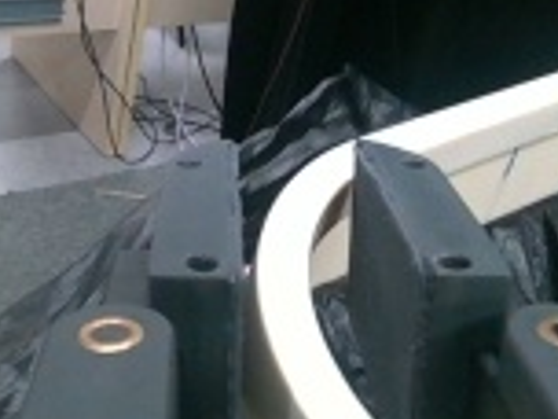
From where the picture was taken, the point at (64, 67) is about 188 cm away.
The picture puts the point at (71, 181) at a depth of 172 cm.
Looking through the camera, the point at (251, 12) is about 152 cm away.
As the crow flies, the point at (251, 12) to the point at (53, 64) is 64 cm.
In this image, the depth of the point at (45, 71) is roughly 197 cm.
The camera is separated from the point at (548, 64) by 137 cm.
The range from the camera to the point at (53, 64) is 192 cm.
